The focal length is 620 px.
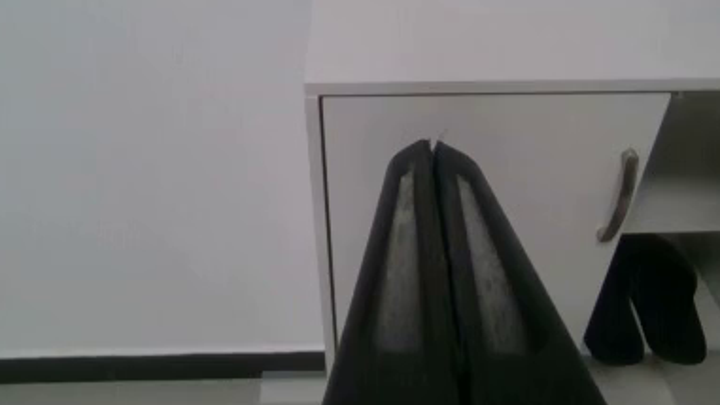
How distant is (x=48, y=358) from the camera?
3.574ft

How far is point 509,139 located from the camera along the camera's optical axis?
1.460ft

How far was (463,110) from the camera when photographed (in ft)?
1.398

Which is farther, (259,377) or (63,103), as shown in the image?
(259,377)

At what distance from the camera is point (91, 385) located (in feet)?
3.717

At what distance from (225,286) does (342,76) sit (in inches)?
25.36

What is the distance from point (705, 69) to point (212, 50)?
0.506 m

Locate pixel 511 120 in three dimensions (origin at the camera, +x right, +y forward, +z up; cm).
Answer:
(10.6, 43.3, 5.8)

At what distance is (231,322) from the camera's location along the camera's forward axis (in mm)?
1048

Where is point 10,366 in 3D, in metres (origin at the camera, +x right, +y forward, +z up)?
(-0.605, 1.099, -0.283)

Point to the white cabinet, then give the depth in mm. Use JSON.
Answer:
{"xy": [573, 12], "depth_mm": 491}

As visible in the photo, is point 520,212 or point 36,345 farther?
point 36,345

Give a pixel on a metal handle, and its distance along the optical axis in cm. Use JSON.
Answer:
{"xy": [622, 195], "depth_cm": 47.9}

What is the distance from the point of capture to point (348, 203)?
0.474 m

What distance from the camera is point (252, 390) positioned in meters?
1.122

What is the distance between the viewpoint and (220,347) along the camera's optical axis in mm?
1091

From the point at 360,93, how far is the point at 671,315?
0.583 meters

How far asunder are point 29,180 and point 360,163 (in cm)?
58.1

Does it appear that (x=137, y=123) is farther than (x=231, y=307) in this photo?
No
